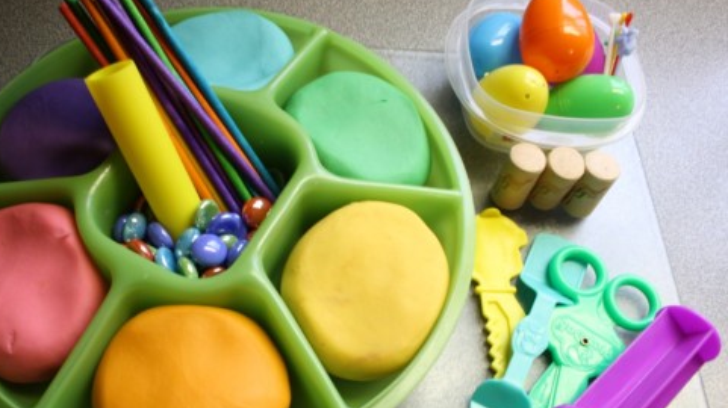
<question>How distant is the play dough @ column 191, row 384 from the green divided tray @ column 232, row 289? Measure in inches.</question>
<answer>about 2.6 in</answer>
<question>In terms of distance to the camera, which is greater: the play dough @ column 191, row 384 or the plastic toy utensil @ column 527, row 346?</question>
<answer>the plastic toy utensil</answer>
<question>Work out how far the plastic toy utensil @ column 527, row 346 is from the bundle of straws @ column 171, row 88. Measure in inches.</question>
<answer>about 10.8 in</answer>
